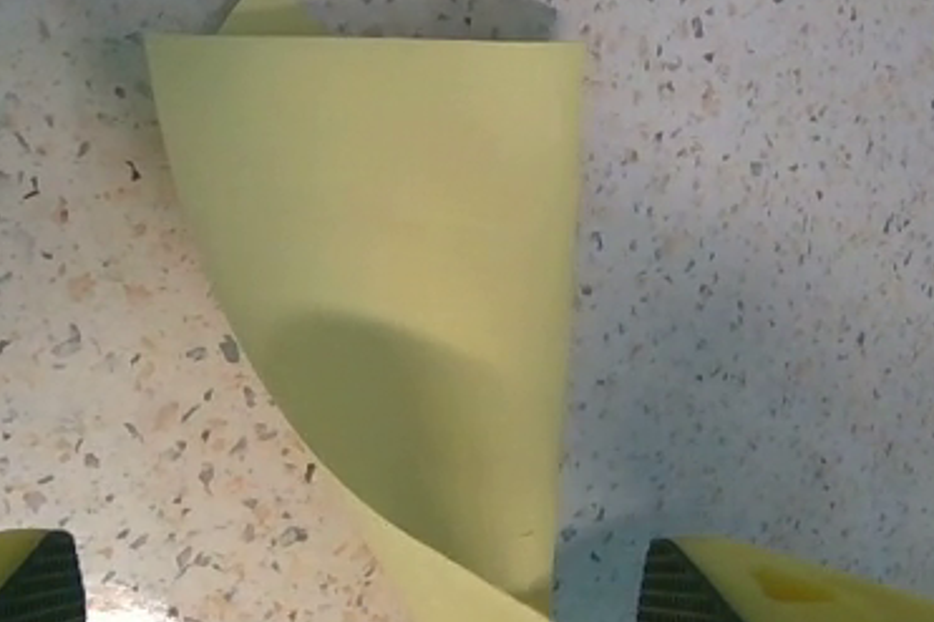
<question>Determine if the end effector, advanced 4 cm along its pointing direction, would still be short of the paper seen at column 399, row 273. Write 1 for yes and 0 for no.</question>
<answer>1</answer>
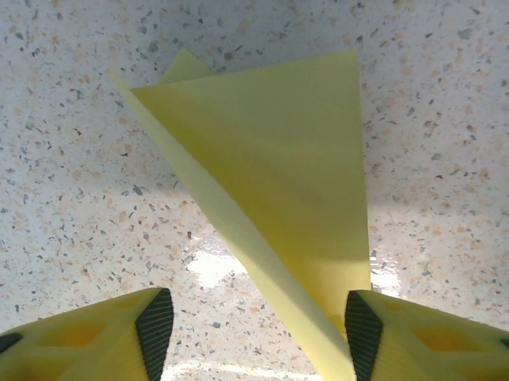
<question>Determine if the end effector, advanced 1.9 cm along its pointing direction, would still be short of the paper plane seen at column 294, row 182. Write 1 for yes and 0 for no.</question>
<answer>1</answer>
